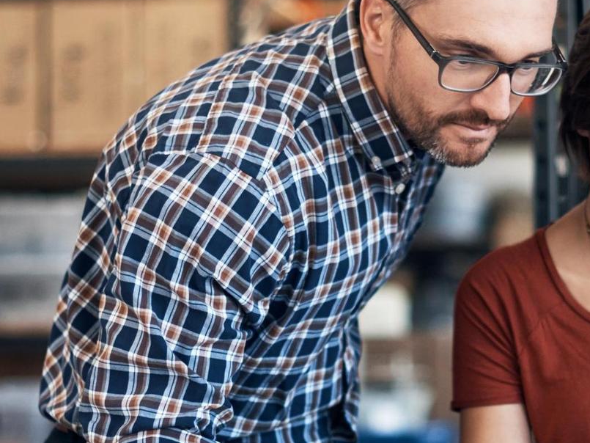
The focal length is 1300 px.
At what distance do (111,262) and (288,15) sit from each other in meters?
3.13

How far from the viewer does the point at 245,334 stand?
1.27 m

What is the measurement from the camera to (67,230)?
11.9 ft

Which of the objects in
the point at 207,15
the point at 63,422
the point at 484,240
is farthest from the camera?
the point at 484,240

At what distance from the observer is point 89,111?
11.6 ft

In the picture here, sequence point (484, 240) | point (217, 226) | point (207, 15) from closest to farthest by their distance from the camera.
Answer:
point (217, 226)
point (207, 15)
point (484, 240)

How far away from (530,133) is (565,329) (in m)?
2.71

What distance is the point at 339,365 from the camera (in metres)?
1.57

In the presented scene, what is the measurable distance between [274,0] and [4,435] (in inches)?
61.4

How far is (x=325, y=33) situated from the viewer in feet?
4.67

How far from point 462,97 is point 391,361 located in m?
2.75

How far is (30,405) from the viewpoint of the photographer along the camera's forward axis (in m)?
3.56

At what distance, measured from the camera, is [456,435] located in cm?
398

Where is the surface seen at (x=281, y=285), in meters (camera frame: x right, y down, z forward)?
(-0.01, 0.06, 1.32)

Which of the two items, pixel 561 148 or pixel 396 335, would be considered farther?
pixel 396 335

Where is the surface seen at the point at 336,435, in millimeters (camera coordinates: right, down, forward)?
(51, 264, 1623)

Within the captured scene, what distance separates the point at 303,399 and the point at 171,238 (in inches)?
14.4

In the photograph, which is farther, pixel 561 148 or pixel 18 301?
pixel 18 301

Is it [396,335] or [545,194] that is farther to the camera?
[396,335]

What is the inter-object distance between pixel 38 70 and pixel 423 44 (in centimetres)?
246

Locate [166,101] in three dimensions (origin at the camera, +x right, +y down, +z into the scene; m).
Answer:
(-0.14, -0.13, 1.37)

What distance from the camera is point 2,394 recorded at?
3.59m

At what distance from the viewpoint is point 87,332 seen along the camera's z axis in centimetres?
141
